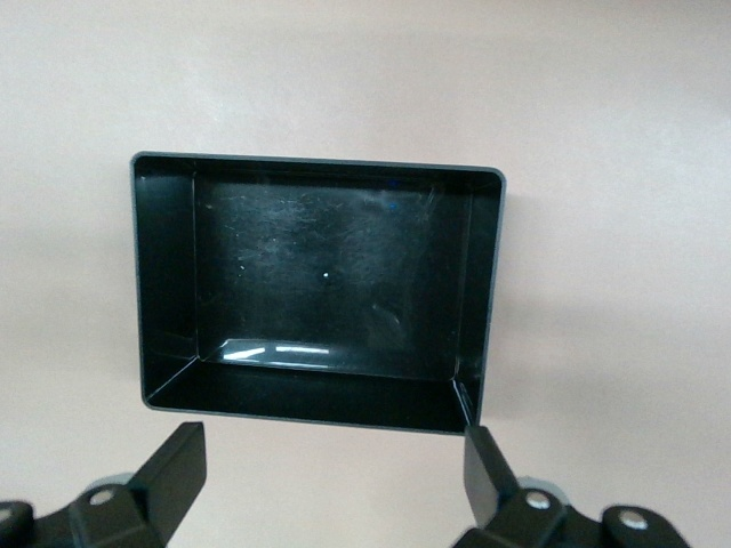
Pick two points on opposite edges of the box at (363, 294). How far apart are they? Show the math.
True size ≈ 32.4 cm
Endpoints: (138, 283), (490, 301)
Size in pixels = √((490 − 138)² + (301 − 283)²) = 352 px
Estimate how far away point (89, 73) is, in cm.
46.9
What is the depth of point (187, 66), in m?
0.46
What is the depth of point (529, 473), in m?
0.51
